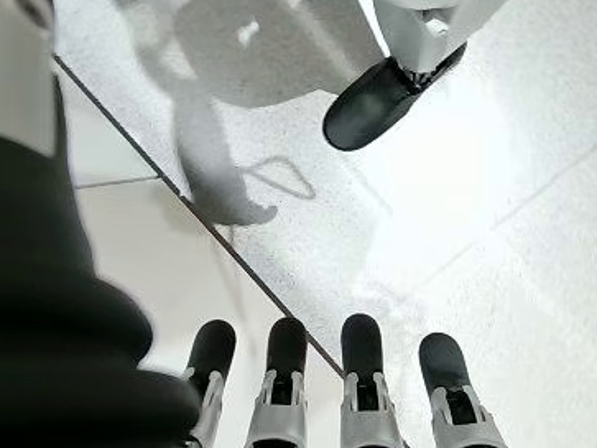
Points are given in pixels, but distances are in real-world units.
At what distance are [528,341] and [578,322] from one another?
0.201ft

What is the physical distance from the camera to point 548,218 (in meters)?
0.610

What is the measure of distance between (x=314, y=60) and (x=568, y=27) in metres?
0.287

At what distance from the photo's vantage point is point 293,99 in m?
0.615

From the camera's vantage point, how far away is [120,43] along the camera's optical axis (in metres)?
0.622

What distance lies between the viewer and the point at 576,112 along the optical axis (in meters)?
0.598

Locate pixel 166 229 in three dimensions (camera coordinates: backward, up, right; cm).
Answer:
(-45.9, -0.5, -11.7)

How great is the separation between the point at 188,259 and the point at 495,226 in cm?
37.1

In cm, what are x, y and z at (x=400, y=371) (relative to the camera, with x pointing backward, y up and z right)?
(-62.9, -18.1, 12.6)

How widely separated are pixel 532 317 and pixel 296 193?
12.54 inches

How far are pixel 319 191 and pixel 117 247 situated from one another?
12.08 inches

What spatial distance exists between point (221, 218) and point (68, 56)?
260 mm

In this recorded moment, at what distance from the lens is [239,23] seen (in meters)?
0.613

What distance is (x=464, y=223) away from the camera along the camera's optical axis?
0.615 meters

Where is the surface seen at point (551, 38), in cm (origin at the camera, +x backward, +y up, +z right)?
(-59.2, 20.9, 28.7)

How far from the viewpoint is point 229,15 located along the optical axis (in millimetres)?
613

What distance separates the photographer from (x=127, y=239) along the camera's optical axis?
38.2cm

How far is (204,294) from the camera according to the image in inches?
16.86
